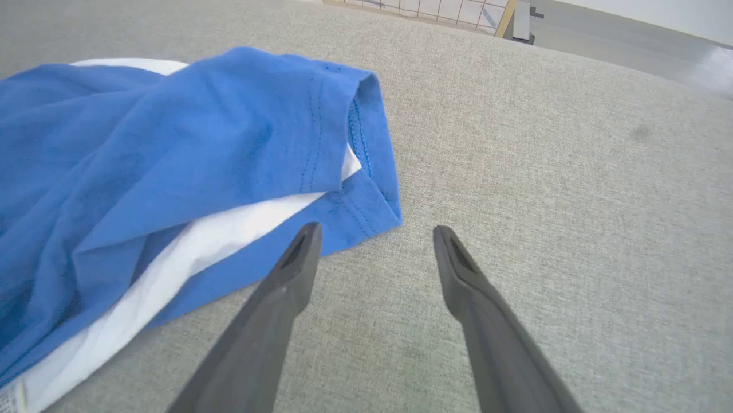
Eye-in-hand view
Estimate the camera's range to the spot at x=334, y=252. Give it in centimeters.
15.6 centimeters from the camera.
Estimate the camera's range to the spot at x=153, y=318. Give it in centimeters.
14.0 centimeters from the camera.
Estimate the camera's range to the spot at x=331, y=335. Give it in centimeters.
14.1 centimeters from the camera.
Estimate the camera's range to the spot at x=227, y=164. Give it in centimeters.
12.5 centimeters from the camera.
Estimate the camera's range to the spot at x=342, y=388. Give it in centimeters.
13.2 centimeters from the camera.
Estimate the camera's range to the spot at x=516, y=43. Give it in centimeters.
24.3 centimeters from the camera.
